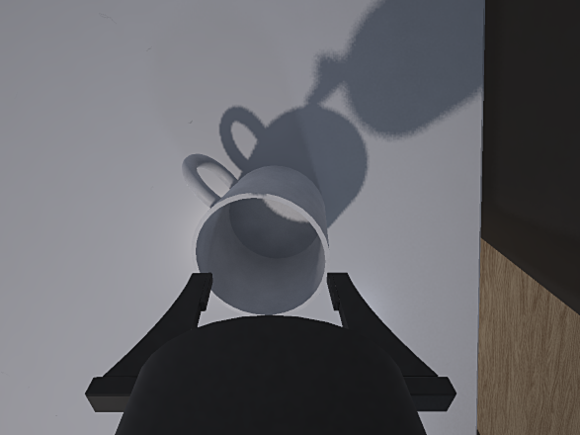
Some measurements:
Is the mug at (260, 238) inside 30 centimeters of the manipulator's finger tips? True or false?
true
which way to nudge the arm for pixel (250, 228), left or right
left
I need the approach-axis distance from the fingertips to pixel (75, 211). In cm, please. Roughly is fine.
16 centimeters
